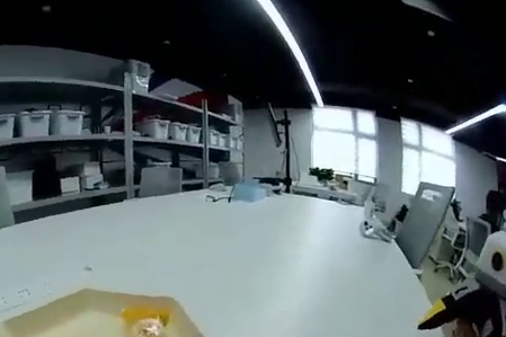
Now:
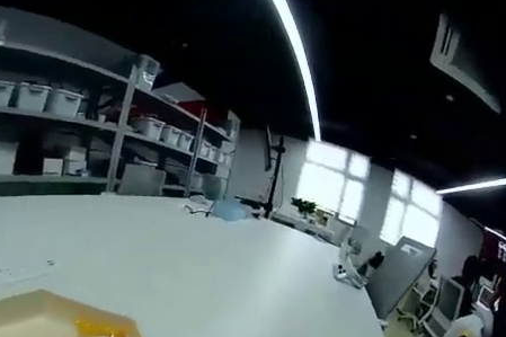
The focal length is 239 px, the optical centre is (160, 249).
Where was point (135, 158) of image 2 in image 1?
[149, 161]
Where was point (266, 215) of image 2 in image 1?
[287, 190]
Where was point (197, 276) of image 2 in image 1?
[229, 255]
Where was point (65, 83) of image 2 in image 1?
[64, 104]
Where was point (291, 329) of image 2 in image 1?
[326, 288]
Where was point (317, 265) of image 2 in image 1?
[343, 227]
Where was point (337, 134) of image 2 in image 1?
[338, 96]
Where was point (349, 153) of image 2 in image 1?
[354, 112]
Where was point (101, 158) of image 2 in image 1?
[116, 168]
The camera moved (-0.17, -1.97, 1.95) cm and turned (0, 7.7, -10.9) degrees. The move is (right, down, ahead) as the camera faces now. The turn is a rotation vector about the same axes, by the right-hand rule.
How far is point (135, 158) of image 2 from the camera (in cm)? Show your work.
In image 1: (149, 161)
Lens distortion: too large to triangulate
Estimated depth: about 308.8 cm
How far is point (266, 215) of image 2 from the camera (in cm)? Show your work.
In image 1: (287, 190)
Lens distortion: too large to triangulate
Estimated depth: about 190.1 cm
